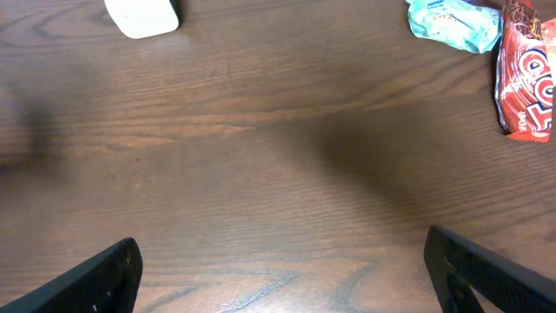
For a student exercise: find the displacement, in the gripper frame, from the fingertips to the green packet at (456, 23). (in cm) 22 centimeters right, 8 centimeters up and 31 centimeters forward.
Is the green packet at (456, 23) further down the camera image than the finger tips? No.
